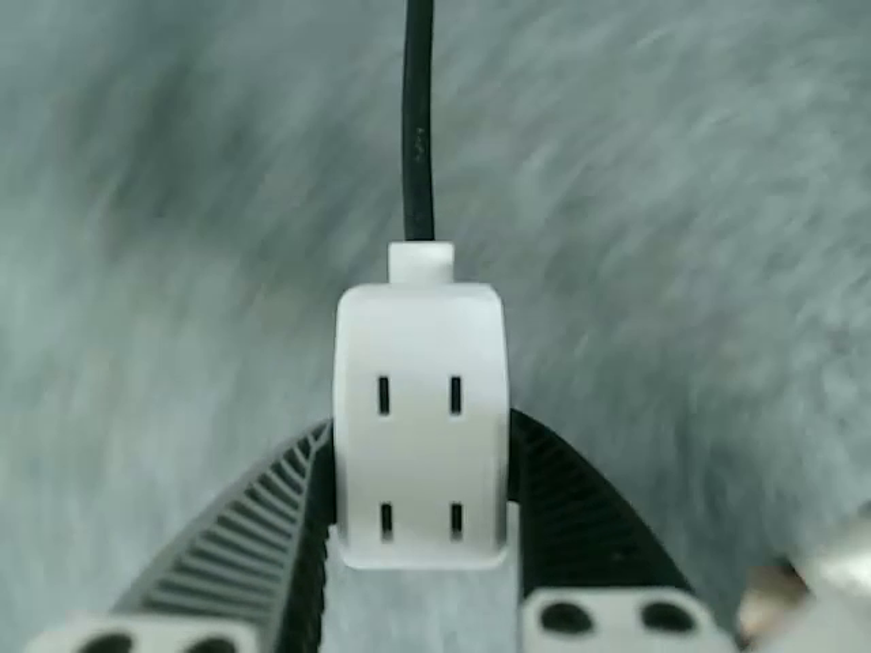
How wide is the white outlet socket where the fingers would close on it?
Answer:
1.2 inches.
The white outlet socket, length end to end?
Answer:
2.3 inches.
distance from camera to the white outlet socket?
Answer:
4.2 inches.
